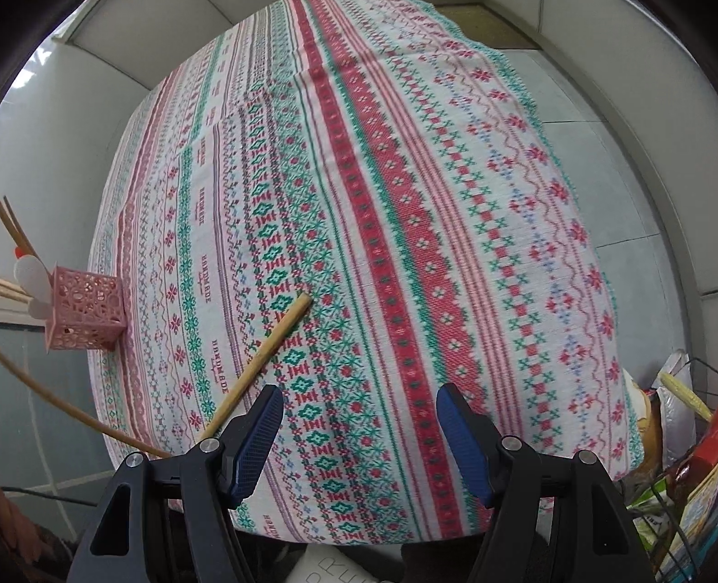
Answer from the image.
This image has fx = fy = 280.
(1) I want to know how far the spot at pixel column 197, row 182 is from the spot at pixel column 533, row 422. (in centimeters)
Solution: 33.2 centimeters.
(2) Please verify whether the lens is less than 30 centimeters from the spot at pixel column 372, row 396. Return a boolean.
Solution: True
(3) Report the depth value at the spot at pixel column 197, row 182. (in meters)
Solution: 0.229 meters.
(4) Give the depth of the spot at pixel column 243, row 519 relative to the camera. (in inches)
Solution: 6.4 inches.
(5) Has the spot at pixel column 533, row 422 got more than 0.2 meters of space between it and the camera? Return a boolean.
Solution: False
